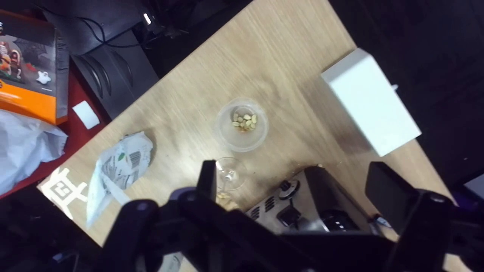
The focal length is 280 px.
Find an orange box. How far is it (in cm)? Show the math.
Location: (34, 53)
Edges: (34, 19), (34, 117)
Size in pixels = 117 - 19 = 98 px
True size ≈ 24.2 cm
Depth = focal length · true size / size in pixels = 280 · 24.2 / 98 = 69.1 cm
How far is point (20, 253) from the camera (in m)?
1.164
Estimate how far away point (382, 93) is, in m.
0.459
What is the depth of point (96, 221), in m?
0.661
